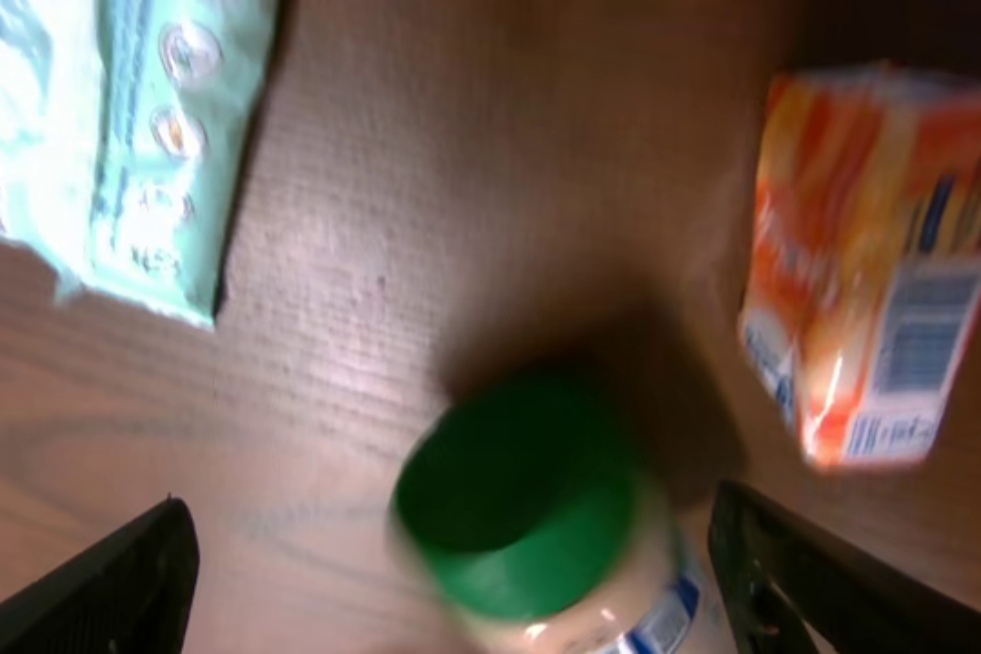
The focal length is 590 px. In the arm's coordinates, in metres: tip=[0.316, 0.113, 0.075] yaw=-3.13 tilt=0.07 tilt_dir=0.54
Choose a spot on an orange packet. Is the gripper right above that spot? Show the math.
Orange packet: pixel (891, 173)
Spot straight below the gripper: (460, 309)
Offset right in the picture ≈ 0.073 m
Offset up in the picture ≈ 0.053 m
Picture right, in the arm's axes = (cos(yaw), sin(yaw)) = (cos(-3.13), sin(-3.13)) = (-1.000, -0.012)
Picture up, in the arm's axes = (-sin(yaw), cos(yaw)) = (0.012, -1.000)
Move = offset right · picture right + offset up · picture up = 0.073 · (-1.000, -0.012) + 0.053 · (0.012, -1.000) = (-0.072, -0.054) m
Target = tip + move = (0.316, 0.113) + (-0.072, -0.054) = (0.244, 0.059) m
Length of the move = √((-0.072)² + (-0.054)²) = 0.090 m
Lined up (within 0.02 m)? 0.090 ≥ 0.02, so no
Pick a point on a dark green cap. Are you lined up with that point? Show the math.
Dark green cap: pixel (515, 498)
Spot straight below the gripper: (460, 309)
Offset right in the picture ≈ 0.015 m
Offset up in the picture ≈ -0.020 m
Picture right, in the arm's axes = (cos(yaw), sin(yaw)) = (cos(-3.13), sin(-3.13)) = (-1.000, -0.012)
Picture up, in the arm's axes = (-sin(yaw), cos(yaw)) = (0.012, -1.000)
Move = offset right · picture right + offset up · picture up = 0.015 · (-1.000, -0.012) + (-0.020) · (0.012, -1.000) = (-0.015, 0.020) m
Target = tip + move = (0.316, 0.113) + (-0.015, 0.020) = (0.301, 0.133) m
Length of the move = √((-0.015)² + 0.020²) = 0.025 m
Lined up (within 0.02 m)? 0.025 ≥ 0.02, so no
